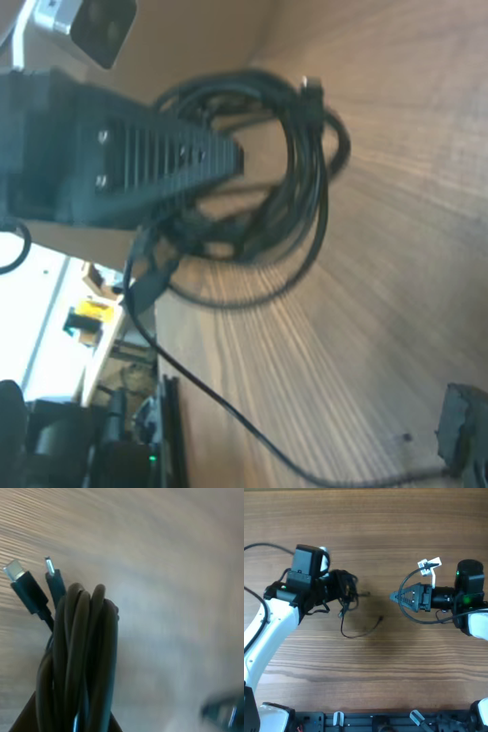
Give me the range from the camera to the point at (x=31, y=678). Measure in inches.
8.5 inches.
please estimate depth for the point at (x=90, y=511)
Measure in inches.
9.3 inches.
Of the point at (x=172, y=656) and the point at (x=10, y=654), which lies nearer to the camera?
The point at (x=10, y=654).
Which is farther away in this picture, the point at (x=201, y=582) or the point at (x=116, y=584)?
The point at (x=201, y=582).
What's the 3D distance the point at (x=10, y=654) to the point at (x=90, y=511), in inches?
5.5 inches.
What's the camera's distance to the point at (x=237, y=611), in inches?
16.4 inches.
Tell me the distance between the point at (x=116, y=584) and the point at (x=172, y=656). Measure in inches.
4.7 inches.
